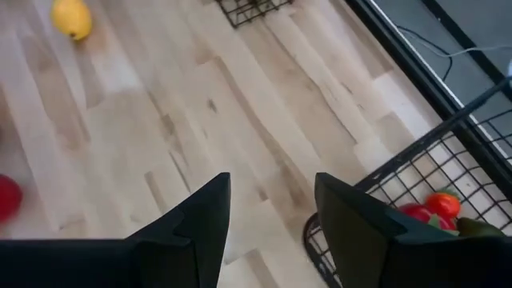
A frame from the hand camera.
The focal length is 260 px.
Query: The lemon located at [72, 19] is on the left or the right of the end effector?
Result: left
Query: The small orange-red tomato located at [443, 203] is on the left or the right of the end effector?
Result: right
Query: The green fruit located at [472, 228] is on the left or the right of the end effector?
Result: right
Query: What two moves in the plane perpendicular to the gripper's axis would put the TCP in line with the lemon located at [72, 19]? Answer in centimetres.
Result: 27.5 left and 9.1 up
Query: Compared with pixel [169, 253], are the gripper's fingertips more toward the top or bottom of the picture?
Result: top
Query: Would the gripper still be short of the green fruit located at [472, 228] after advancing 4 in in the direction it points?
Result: yes
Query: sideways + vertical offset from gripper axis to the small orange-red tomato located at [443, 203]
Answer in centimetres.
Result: 21.6 right and 12.1 down
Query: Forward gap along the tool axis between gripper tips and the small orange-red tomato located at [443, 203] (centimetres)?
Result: 16.8
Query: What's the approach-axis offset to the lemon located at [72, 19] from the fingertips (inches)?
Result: 12.5
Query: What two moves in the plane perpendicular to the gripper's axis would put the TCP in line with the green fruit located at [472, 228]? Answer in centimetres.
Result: 23.6 right and 13.8 down
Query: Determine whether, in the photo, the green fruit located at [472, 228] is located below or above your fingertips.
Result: below
